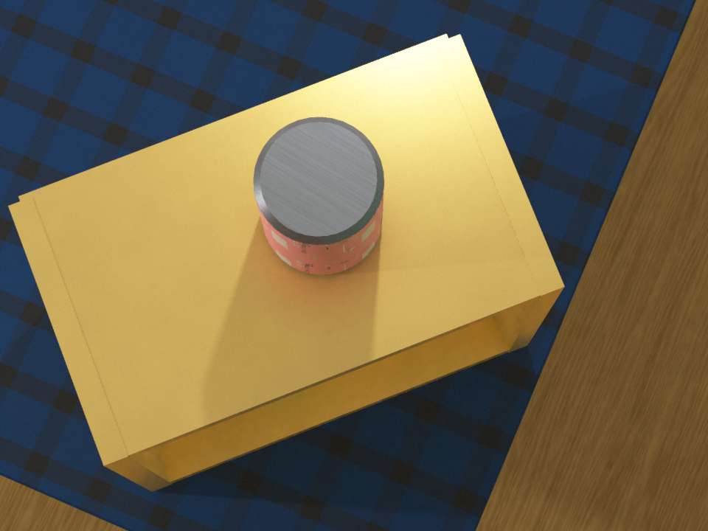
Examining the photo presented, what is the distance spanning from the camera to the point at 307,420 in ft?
4.771

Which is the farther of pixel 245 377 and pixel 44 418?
pixel 44 418

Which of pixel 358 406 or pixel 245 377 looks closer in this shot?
pixel 245 377

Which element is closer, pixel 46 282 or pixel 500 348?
pixel 46 282

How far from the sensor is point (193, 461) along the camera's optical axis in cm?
145.0

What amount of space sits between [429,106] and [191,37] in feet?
1.153

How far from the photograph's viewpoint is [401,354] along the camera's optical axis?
146.2cm

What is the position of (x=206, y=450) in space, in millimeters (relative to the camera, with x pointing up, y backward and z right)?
(-137, -1451, -109)

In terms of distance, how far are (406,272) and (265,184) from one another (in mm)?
141

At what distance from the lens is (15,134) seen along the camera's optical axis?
150.9cm

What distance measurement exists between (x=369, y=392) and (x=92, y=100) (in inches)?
12.30

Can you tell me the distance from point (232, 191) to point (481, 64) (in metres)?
0.363

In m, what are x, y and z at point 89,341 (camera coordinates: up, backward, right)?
(-0.047, -1.201, -0.162)

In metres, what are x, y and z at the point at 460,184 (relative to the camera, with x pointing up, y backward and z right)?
(0.050, -1.217, 0.066)

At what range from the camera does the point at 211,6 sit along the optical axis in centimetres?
152.5

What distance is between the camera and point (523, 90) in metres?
1.513

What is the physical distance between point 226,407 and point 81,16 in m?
0.453

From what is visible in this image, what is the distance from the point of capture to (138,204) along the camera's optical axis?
3.987 feet

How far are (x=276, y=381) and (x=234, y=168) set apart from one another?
0.136 m

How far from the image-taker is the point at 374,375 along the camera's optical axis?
4.789 feet

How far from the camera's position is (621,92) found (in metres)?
1.512
